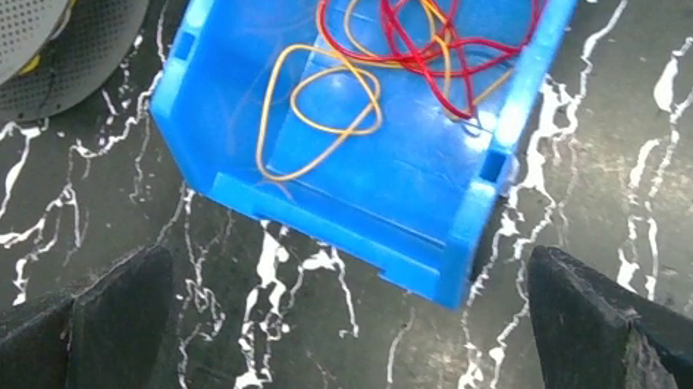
1. Would turning the camera right swing it toward or away from the grey perforated plastic spool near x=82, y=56?
A. away from B. toward
A. away from
2. With the camera held level facing north, which way from centre lies the grey perforated plastic spool, west or east?
A. west B. east
A. west
